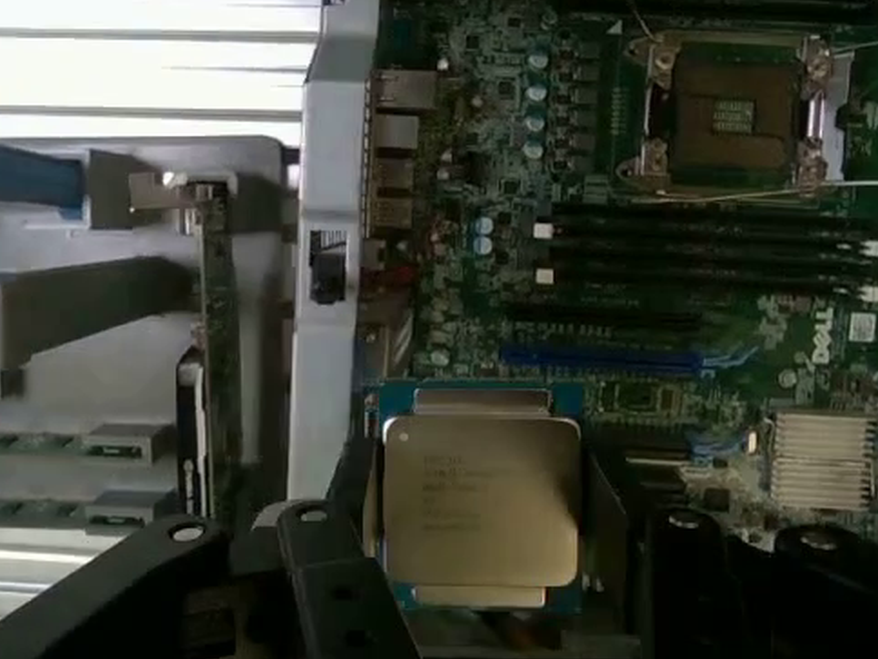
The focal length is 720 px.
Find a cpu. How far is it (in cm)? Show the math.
Pixel: (481, 500)
Edges: (473, 606), (479, 383)
Apparent span = sqrt((479 - 473)^2 + (606 - 383)^2) = 223 px
True span ≈ 4.2 cm
Distance from the camera = focal length * true span / apparent span = 720 * 4.2 / 223 = 13.6 cm
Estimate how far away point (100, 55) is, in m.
0.368
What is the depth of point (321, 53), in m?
0.199
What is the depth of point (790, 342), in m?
0.337
